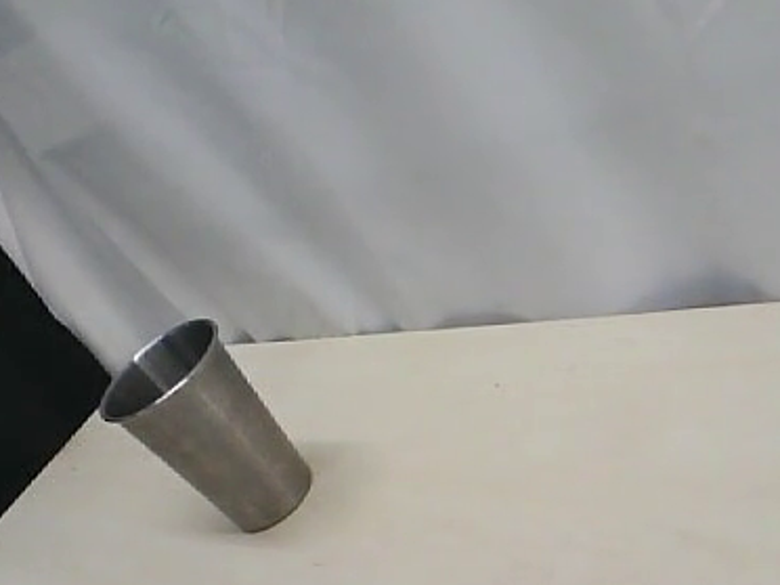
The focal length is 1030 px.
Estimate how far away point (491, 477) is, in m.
0.586
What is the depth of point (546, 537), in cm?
52.7
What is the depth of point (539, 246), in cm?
63.3
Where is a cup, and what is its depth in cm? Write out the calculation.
Pixel: (183, 397)
Opposite edges: (139, 352), (300, 499)
Apparent size = √((300 − 139)² + (499 − 352)²) = 218 px
Real size ≈ 14.1 cm
Distance = focal length × real size / apparent size = 1030 × 14.1 / 218 = 66.6 cm
